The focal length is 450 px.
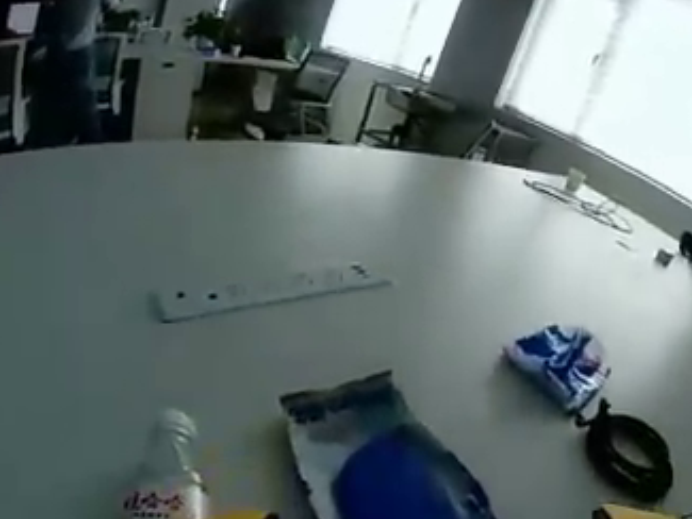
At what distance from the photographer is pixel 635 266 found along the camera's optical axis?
944mm

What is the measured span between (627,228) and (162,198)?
1.406 m

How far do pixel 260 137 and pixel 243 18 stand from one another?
364.6cm

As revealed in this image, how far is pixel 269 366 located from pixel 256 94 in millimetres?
3465

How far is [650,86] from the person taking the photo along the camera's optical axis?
1.942 meters

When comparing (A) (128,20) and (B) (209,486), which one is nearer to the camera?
(B) (209,486)

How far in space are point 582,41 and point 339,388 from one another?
2.776m

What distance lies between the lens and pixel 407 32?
11.378ft

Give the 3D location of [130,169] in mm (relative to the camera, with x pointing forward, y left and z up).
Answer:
(722, 386, 167)

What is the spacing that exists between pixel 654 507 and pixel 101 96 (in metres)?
3.173

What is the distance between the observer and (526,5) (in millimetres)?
2468

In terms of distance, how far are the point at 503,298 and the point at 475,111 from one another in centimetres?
127.6

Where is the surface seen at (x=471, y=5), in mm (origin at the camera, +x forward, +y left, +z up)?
(2832, -809, 1902)

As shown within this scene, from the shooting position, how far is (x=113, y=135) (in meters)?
2.685

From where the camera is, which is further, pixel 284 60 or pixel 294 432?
pixel 284 60

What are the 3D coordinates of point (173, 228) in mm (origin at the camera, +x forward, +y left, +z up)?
(569, 232, 46)

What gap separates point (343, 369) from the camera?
40.1 cm

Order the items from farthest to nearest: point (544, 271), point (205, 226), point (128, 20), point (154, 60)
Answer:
point (128, 20) → point (154, 60) → point (544, 271) → point (205, 226)

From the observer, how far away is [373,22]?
148.99 inches

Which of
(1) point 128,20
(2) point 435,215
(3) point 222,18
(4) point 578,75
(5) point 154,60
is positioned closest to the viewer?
(2) point 435,215

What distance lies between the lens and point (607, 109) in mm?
2180

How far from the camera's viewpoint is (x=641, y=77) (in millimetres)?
1974

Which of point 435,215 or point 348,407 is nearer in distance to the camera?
point 348,407
